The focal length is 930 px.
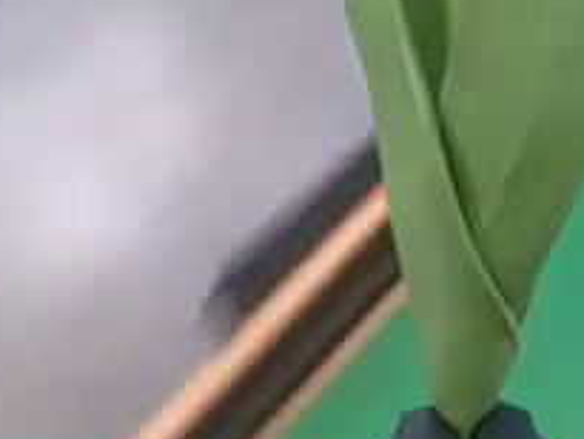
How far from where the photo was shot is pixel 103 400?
1.430m

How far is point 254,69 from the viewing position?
1.744m

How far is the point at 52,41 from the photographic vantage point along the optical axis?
1.850 m

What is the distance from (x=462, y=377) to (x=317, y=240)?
34.5 cm

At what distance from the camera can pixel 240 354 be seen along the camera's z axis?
387 mm

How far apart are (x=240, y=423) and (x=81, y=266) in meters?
1.239

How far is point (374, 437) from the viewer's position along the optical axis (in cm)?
37.1

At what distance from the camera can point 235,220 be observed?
1.575m

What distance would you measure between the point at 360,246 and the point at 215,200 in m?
1.206

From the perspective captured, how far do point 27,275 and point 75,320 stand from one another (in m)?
0.128

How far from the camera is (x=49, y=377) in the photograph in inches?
57.62

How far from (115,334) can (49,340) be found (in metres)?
0.107

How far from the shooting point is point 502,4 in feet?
0.314

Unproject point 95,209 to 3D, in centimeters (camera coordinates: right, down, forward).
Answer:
(-33.1, -1.3, 162.2)

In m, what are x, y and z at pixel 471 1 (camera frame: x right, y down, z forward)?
(0.019, -0.022, 0.096)

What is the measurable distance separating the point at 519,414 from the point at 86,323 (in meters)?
1.460

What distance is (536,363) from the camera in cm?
37.9

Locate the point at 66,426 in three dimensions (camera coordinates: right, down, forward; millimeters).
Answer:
(-338, 316, 1415)
